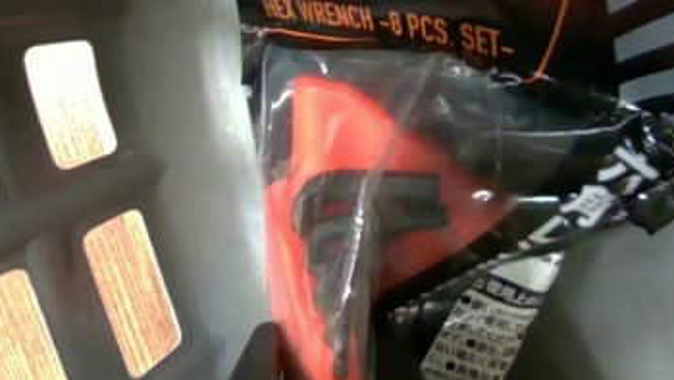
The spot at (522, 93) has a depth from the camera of 8.7 centimetres.
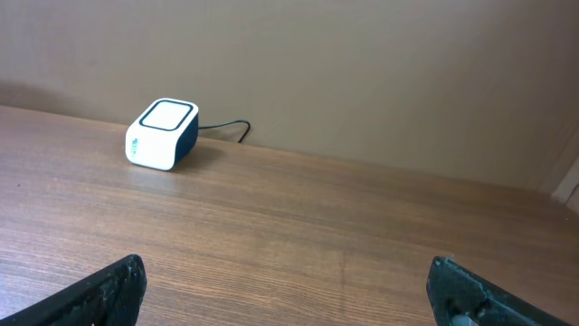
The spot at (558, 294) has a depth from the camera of 36.5 centimetres.
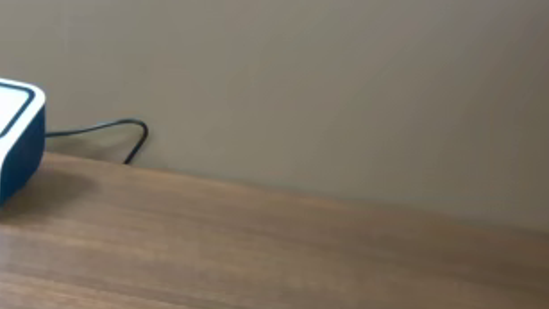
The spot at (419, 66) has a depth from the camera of 60.6 centimetres.
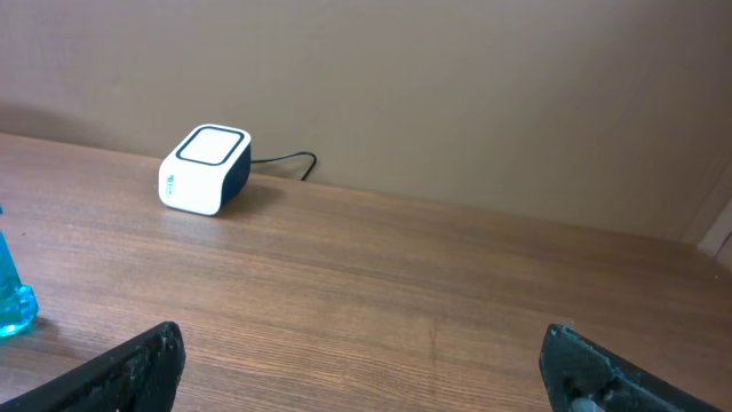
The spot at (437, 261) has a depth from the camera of 47.4 centimetres.
